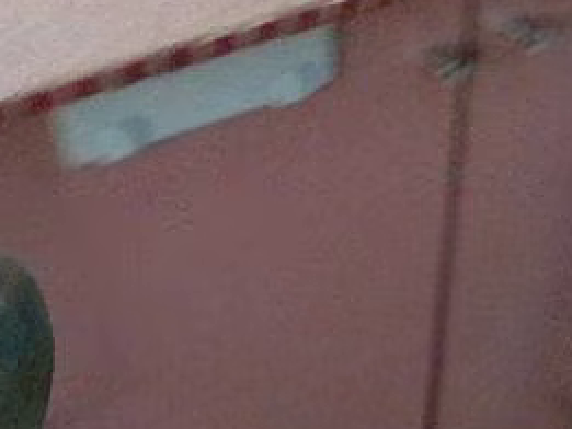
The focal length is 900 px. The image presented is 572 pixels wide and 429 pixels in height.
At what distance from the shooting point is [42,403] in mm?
98

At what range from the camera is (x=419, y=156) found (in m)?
0.533

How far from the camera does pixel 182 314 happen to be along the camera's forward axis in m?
0.520

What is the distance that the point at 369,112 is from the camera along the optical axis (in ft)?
1.615

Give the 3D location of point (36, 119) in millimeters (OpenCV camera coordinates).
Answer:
(-108, -41, 390)

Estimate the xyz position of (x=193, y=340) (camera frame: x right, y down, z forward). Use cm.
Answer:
(-5.6, 7.8, 54.1)

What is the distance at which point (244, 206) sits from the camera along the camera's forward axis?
1.611 ft

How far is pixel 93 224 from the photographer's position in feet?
1.463

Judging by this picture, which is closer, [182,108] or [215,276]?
[182,108]

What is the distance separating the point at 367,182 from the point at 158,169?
137 millimetres

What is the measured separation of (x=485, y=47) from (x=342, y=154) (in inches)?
3.81

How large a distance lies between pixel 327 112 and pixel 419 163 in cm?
8.6

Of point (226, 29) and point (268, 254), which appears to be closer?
point (226, 29)

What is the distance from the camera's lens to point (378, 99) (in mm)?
490

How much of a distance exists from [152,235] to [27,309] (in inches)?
14.89

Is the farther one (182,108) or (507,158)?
(507,158)

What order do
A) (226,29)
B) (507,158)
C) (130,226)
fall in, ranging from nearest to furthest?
1. (226,29)
2. (130,226)
3. (507,158)

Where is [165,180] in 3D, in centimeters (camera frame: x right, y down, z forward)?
(-6.1, -1.6, 45.3)

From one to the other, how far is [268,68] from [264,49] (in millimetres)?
13

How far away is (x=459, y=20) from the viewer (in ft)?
1.579

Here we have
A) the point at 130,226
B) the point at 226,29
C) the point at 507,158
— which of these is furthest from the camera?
the point at 507,158

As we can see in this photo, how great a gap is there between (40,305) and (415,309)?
0.551 metres

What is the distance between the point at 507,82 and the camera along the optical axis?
52.7 centimetres
